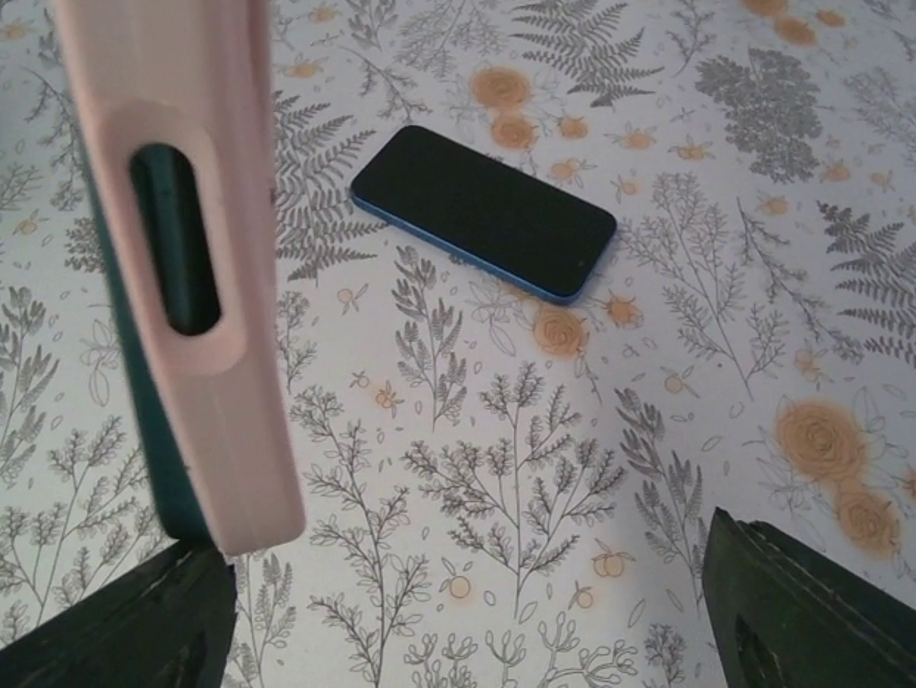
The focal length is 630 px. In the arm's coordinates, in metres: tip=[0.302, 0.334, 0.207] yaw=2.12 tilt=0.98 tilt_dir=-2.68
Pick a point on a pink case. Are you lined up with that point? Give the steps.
Pink case: at (211, 364)
Going straight down, the gripper lands at: (428, 656)
Offset right in the image: about -0.033 m
Offset up in the image: about 0.012 m
Image right, in the arm's axes = (cos(yaw), sin(yaw)) = (cos(2.12), sin(2.12)) = (-0.522, 0.853)
Image up, in the arm's axes = (-sin(yaw), cos(yaw)) = (-0.853, -0.522)
Move = offset right * image right + offset up * image up = -0.033 * (-0.522, 0.853) + 0.012 * (-0.853, -0.522) = (0.007, -0.034) m
Target = tip + move = (0.302, 0.334) + (0.007, -0.034) = (0.309, 0.300) m
Distance to move = sqrt(0.007^2 + (-0.034)^2) = 0.035 m
Lined up (within 0.02 m)? 0.035 >= 0.02, so no
